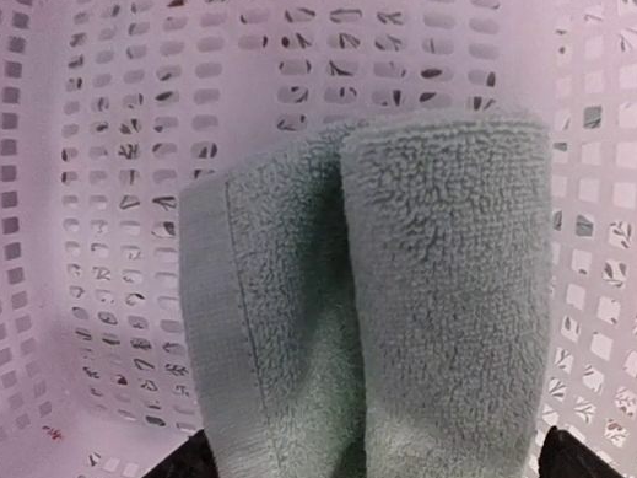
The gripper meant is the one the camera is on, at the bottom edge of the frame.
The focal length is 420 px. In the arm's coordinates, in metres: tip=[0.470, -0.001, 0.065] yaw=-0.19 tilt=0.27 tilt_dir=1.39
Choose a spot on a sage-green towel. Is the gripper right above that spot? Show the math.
Sage-green towel: at (386, 313)
Going straight down, the gripper lands at: (383, 456)
Offset right in the picture ≈ 0.000 m
Offset up in the picture ≈ 0.041 m
Picture right, in the arm's axes = (cos(yaw), sin(yaw)) = (cos(-0.19), sin(-0.19)) = (0.982, -0.189)
Picture up, in the arm's axes = (-sin(yaw), cos(yaw)) = (0.189, 0.982)
Move = offset right * picture right + offset up * picture up = 0.000 * (0.982, -0.189) + 0.041 * (0.189, 0.982) = (0.008, 0.040) m
New position = tip + move = (0.470, -0.001) + (0.008, 0.040) = (0.478, 0.039) m
Distance to move = sqrt(0.008^2 + 0.040^2) = 0.041 m
Lined up (within 0.02 m)? 0.041 >= 0.02, so no
